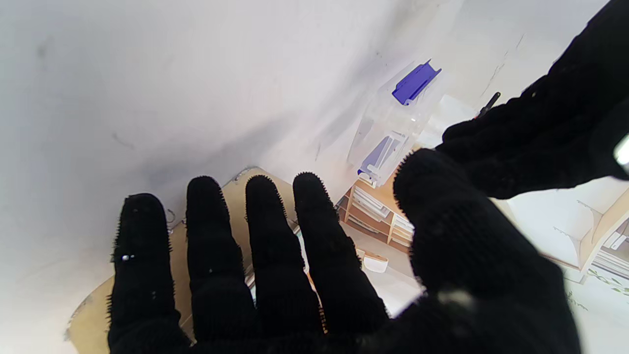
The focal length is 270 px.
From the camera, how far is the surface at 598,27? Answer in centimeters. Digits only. 14.8
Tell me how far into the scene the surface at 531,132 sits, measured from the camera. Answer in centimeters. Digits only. 16.9
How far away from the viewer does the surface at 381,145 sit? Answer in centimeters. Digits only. 36.8
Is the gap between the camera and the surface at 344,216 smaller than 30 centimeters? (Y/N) N.
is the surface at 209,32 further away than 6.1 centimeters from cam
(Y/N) Y.
